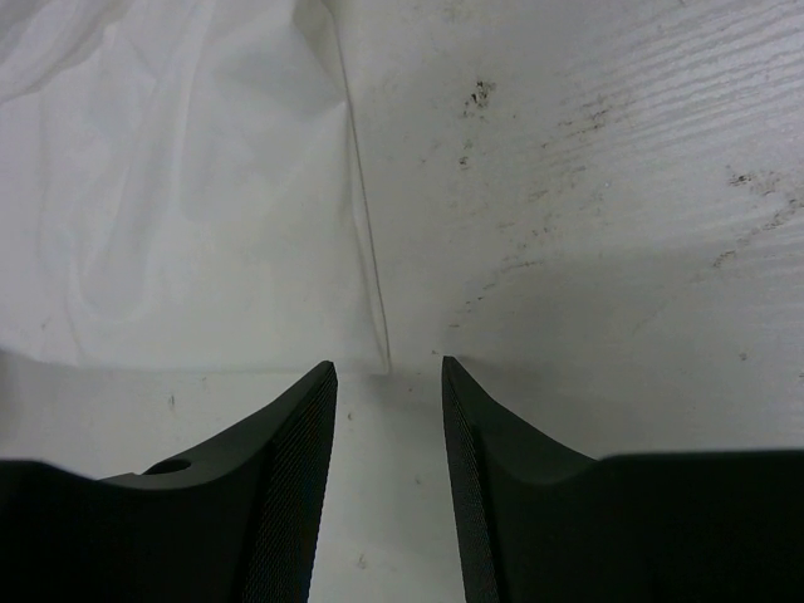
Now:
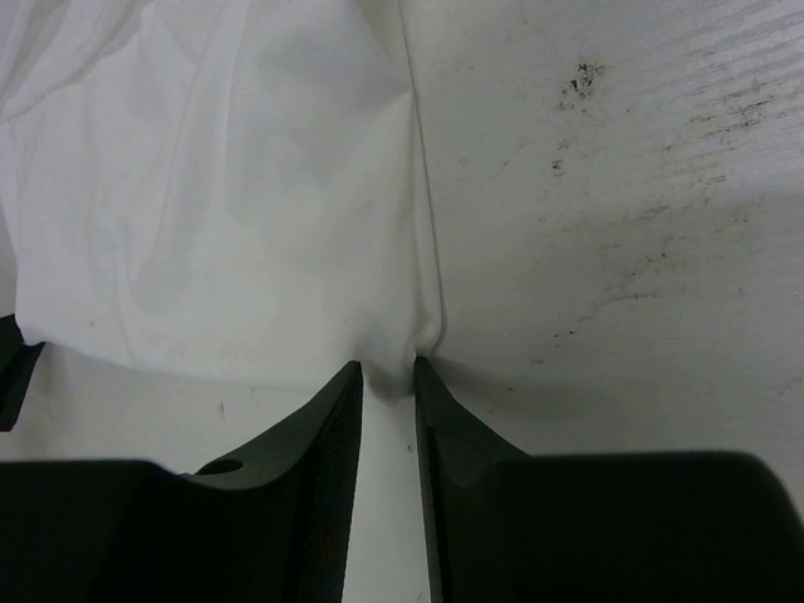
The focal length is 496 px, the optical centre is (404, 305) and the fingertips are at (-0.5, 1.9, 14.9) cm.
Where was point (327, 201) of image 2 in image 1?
[275, 199]
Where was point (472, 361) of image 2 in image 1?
[403, 330]
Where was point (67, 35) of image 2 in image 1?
[26, 49]
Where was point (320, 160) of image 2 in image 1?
[270, 162]
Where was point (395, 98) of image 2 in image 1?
[333, 106]
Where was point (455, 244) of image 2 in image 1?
[386, 229]
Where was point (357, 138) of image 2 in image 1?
[301, 141]
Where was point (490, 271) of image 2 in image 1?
[415, 251]
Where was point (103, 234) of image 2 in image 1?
[56, 236]
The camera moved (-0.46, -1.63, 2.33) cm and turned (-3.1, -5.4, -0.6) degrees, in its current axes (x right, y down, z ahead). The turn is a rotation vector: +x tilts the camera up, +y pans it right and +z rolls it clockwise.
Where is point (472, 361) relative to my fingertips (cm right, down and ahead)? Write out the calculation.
Same point in image 1: (403, 330)
Lens distortion: small
With the camera's turn undone = (403, 330) rotated by (3.1, 5.4, 0.6) degrees = (450, 303)
Disparity in y = 303 − 361 = -58 px
Pixels from centre = 303 − 305 = -2 px
Depth = (focal length × move down − pixels from centre × move ahead) ÷ disparity = (496 × (-1.63) − (-2) × 2.33) ÷ (-58) = (-808.48 − (-4.66)) ÷ (-58) = -803.82 ÷ (-58) = 13.9 cm
Right of the camera = (x − centre x) × depth ÷ focal length = (472 − 404) × 13.9 ÷ 496 = 1.9 cm
Down from the camera = (y − centre y) × depth ÷ focal length = (361 − 305) × 13.9 ÷ 496 = 1.6 cm
From the fingertips = (right, down, depth) − fingertips = (1.9, 1.6, 13.9) − (-0.5, 1.9, 14.9) = (2.4, -0.3, -1.0) cm
If I closed now, would that point be between the fingertips? maybe
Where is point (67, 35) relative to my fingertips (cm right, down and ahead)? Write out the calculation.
Same point in image 1: (26, 49)
Lens distortion: small, but the point shifts too little to triangulate reliably
Depth ≈ 23.7 cm
Right of the camera ≈ -16.4 cm
Down from the camera ≈ -13.1 cm
From the fingertips = (right, down, depth) − fingertips = (-16.4, -13.1, 23.7) − (-0.5, 1.9, 14.9) = (-15.9, -15.0, 8.8) cm
If I closed now, would that point be between the fingertips? no
